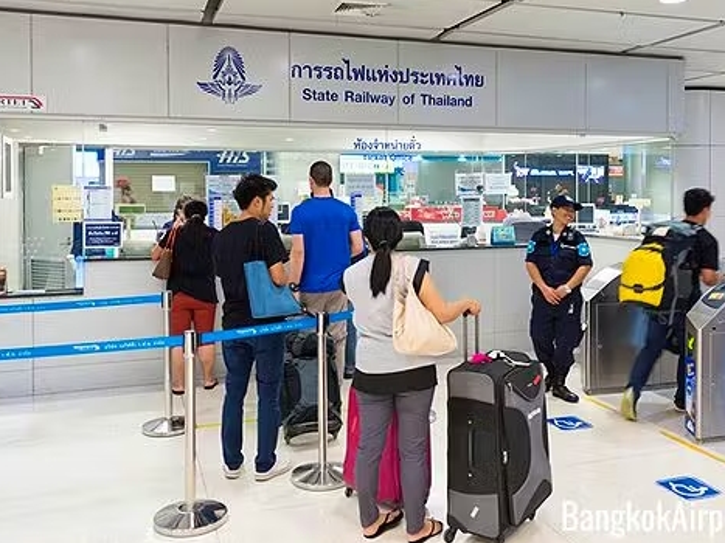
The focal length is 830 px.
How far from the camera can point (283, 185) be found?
775 cm

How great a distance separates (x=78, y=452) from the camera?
4788 mm

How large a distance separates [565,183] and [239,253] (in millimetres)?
5972

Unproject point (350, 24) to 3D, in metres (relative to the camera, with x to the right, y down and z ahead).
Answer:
(-0.09, -1.81, 6.06)

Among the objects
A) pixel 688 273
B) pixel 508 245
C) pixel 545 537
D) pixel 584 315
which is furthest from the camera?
pixel 508 245

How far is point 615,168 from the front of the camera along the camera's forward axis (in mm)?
8635

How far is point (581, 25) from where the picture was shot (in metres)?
6.04

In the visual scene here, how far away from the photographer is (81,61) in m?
5.86

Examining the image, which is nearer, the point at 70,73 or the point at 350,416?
the point at 350,416

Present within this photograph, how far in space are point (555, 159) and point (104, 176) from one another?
15.6ft

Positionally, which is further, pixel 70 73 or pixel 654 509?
pixel 70 73

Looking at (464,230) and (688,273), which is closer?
(688,273)

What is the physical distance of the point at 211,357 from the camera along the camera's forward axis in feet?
20.4

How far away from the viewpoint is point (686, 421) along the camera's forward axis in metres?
4.79

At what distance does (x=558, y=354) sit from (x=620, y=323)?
64 centimetres

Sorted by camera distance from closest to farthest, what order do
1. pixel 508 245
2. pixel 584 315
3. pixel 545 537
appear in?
pixel 545 537 → pixel 584 315 → pixel 508 245

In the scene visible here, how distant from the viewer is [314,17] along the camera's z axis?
231 inches

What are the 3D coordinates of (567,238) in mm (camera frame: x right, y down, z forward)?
(1364, -222, 5461)

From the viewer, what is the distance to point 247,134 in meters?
7.42

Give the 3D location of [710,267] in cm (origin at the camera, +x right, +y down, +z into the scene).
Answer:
(212, -2, 495)

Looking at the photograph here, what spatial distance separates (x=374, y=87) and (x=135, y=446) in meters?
3.26

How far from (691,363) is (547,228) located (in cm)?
138

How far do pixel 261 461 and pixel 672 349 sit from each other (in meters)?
2.68
